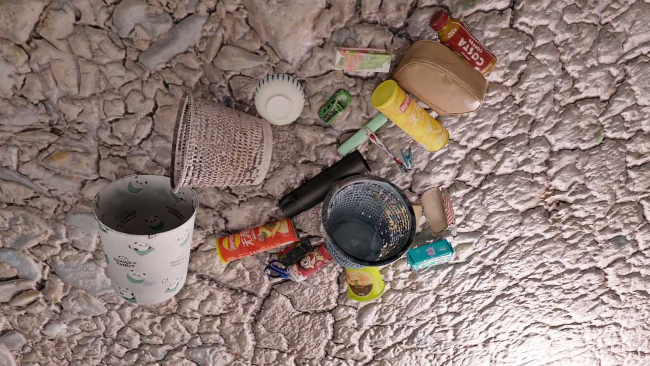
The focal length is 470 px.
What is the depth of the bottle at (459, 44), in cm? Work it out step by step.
Edge pixels: (434, 14), (491, 71)
Real span parallel to the image plane ≈ 17.8 cm
Span in the image = sqrt((491 - 434)^2 + (71 - 14)^2) = 81 px
Depth = focal length * real span / span in the image = 470 * 17.8 / 81 = 103.3 cm
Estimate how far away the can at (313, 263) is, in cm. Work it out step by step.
Edge pixels: (289, 278), (327, 251)
Real span parallel to the image plane ≈ 13.1 cm
Span in the image = sqrt((327 - 289)^2 + (278 - 251)^2) = 47 px
Depth = focal length * real span / span in the image = 470 * 13.1 / 47 = 131.0 cm
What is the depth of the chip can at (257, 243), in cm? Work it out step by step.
Edge pixels: (216, 252), (295, 227)
Real span parallel to the image plane ≈ 22.0 cm
Span in the image = sqrt((295 - 216)^2 + (252 - 227)^2) = 83 px
Depth = focal length * real span / span in the image = 470 * 22.0 / 83 = 124.6 cm
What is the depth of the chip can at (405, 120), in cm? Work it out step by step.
Edge pixels: (377, 87), (442, 148)
Real span parallel to the image plane ≈ 20.7 cm
Span in the image = sqrt((442 - 377)^2 + (148 - 87)^2) = 89 px
Depth = focal length * real span / span in the image = 470 * 20.7 / 89 = 109.3 cm
